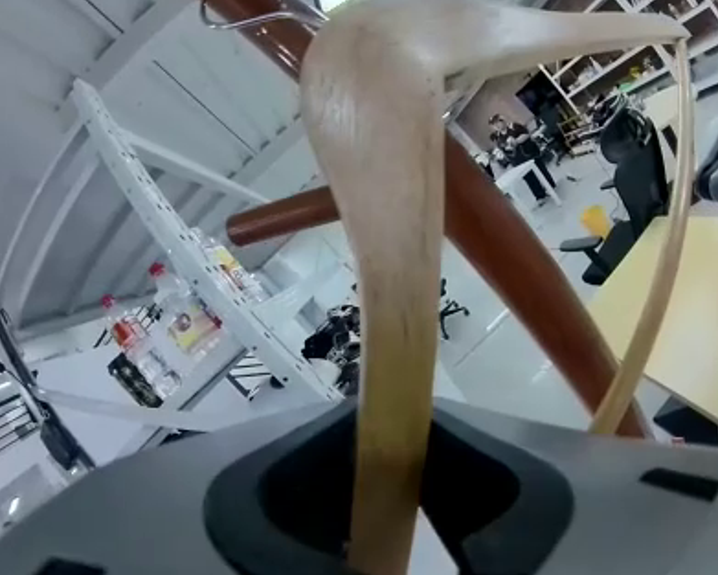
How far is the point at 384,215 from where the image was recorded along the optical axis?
0.278 ft

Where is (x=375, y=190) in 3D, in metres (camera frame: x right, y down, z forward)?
(0.005, -0.031, 0.084)

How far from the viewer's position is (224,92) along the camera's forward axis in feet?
5.483

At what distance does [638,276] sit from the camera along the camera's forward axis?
2.256 feet

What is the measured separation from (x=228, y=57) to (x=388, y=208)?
7.064 feet

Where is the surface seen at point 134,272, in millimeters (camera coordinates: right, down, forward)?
(-744, -38, 796)

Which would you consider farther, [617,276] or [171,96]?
[171,96]

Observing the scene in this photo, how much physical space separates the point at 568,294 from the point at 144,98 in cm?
204.3

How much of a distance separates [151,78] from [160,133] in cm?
46.2

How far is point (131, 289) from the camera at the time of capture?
0.851 m

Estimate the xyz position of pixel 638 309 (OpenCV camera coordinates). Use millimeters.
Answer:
(859, 84, 624)

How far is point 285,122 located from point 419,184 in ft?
10.554

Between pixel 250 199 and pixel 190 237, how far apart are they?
2.376 feet

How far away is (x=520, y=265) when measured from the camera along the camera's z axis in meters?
0.106

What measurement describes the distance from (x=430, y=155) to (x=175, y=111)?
7.133 ft

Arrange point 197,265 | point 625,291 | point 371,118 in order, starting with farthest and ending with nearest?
point 625,291 > point 197,265 > point 371,118

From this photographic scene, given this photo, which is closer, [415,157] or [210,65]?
[415,157]

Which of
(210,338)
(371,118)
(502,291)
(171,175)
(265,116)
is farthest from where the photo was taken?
(265,116)

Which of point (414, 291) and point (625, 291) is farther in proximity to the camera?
point (625, 291)

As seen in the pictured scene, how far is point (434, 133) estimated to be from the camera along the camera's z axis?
0.081 m

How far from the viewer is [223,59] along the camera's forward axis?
1382 millimetres

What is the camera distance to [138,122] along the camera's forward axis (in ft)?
4.258

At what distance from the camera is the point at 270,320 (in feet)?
1.312
